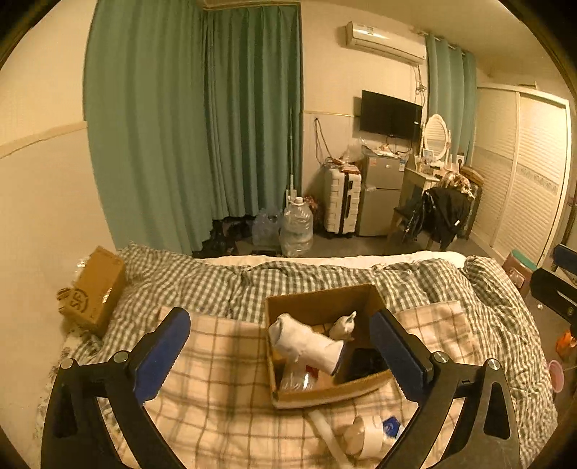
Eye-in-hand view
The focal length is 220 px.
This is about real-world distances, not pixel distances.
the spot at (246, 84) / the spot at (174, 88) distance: 870 mm.
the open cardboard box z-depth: 413 mm.
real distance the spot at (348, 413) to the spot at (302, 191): 2194 mm.
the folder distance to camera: No folder in this image.
